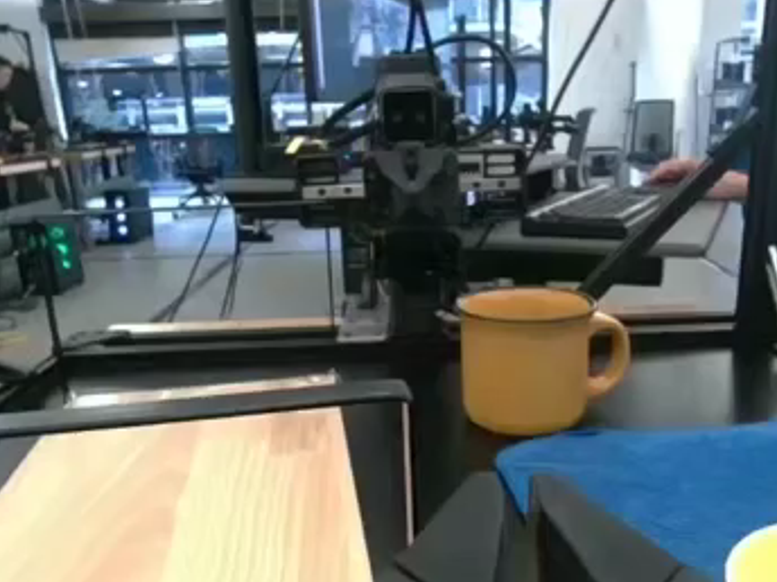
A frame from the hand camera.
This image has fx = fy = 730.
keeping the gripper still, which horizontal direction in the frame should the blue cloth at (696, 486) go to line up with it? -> Left.
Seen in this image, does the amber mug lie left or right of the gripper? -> Right.
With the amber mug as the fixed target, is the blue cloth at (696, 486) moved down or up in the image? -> Up.
